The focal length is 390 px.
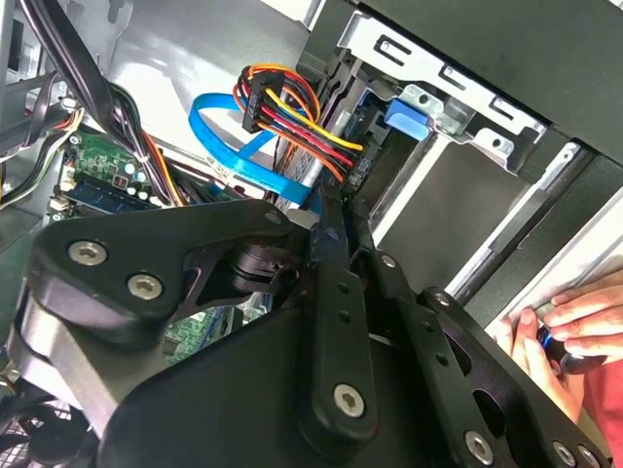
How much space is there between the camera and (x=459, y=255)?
0.651 feet

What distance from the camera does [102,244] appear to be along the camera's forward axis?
0.246ft

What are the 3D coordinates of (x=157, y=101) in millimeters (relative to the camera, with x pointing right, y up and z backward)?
(-117, 98, -292)

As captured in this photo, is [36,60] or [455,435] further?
[36,60]

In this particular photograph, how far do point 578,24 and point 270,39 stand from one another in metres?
0.205

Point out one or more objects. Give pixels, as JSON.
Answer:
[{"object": "blue flat cable", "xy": [240, 166]}]

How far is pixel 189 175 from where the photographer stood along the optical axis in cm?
26.1

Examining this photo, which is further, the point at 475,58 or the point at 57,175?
the point at 57,175

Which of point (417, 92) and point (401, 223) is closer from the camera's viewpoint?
point (417, 92)

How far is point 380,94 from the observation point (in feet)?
0.484

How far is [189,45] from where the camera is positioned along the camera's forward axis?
0.274 meters

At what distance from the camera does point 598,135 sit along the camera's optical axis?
0.448ft

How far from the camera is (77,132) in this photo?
28.3 cm

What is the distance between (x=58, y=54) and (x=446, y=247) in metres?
0.210

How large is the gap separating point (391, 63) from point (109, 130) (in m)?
0.169

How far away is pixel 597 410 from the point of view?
0.537 meters

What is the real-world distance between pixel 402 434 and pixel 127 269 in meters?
0.060

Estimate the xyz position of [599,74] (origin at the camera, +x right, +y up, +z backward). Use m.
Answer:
(0.096, 0.052, -0.126)
